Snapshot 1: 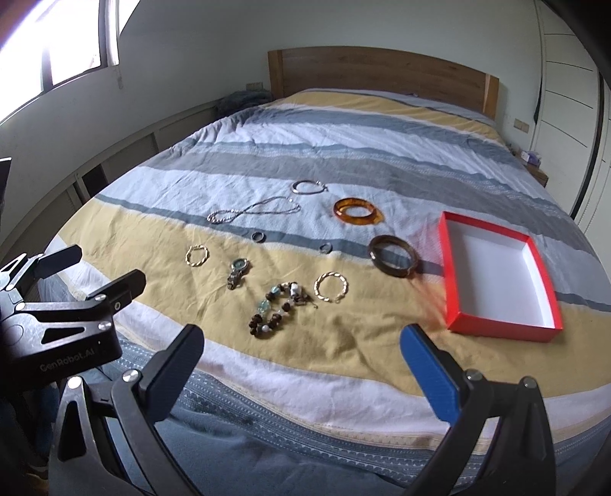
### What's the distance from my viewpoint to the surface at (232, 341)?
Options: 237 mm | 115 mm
237 mm

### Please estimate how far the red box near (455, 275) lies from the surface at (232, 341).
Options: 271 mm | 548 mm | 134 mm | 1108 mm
271 mm

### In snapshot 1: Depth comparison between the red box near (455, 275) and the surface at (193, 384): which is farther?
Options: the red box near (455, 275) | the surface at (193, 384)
the red box near (455, 275)

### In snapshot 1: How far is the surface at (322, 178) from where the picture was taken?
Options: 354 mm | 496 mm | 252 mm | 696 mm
496 mm

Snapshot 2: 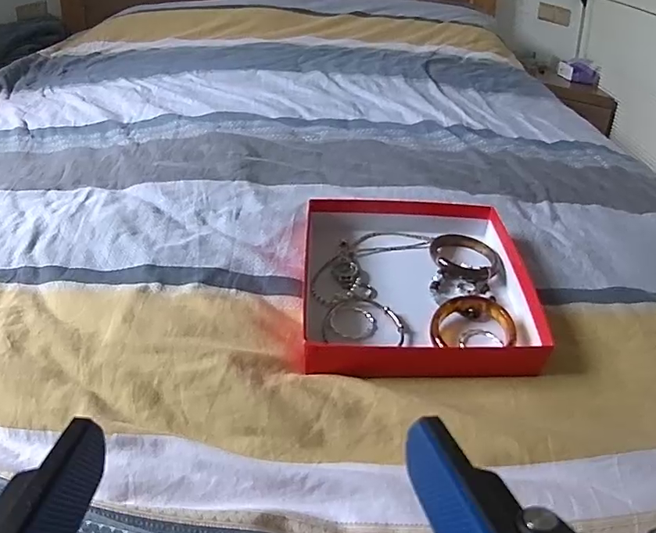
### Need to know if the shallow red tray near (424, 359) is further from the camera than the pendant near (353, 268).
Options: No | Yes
No

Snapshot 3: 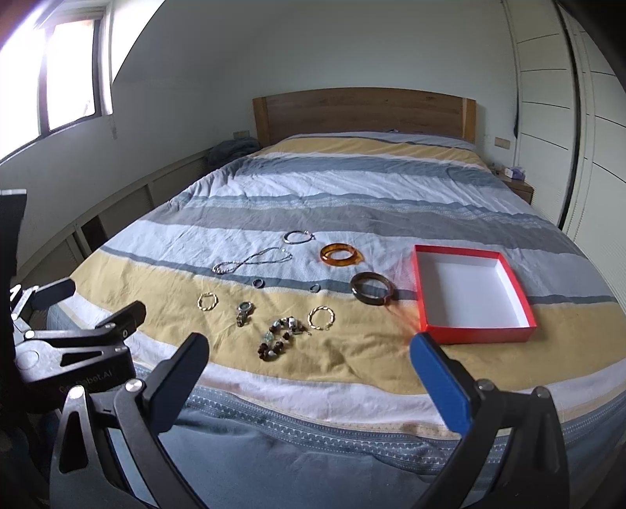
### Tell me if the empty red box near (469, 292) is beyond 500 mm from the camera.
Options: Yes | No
No

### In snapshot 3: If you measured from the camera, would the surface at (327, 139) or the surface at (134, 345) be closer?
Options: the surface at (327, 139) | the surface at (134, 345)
the surface at (134, 345)

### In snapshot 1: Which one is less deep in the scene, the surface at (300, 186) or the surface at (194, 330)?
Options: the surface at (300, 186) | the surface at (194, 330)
the surface at (194, 330)

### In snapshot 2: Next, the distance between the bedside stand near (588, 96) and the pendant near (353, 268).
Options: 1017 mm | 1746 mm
1746 mm

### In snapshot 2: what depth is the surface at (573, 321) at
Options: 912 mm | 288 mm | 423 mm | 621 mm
423 mm

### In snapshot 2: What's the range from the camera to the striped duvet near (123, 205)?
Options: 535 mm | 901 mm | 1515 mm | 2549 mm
535 mm

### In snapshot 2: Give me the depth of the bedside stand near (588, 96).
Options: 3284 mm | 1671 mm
1671 mm

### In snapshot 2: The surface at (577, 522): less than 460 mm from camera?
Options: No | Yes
Yes

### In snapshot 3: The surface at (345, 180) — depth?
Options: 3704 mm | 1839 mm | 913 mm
913 mm

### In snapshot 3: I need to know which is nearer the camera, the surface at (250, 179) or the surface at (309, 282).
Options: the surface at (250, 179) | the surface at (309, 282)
the surface at (309, 282)

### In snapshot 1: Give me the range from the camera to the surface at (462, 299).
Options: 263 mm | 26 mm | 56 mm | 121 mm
263 mm

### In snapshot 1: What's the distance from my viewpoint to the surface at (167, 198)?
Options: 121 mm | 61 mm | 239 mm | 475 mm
475 mm

